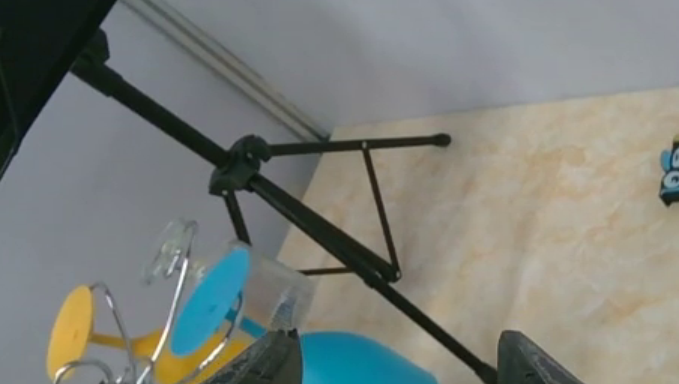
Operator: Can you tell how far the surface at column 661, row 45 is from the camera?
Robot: About 61.8 cm.
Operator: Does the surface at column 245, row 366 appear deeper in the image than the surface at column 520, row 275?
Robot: No.
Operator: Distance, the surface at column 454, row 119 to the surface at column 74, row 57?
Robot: About 51.6 cm.
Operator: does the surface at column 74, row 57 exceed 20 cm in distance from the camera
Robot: Yes.
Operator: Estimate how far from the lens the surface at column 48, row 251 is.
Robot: About 85.9 cm.
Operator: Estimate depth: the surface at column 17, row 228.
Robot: About 83.7 cm.
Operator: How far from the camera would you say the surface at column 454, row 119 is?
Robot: About 87.5 cm.
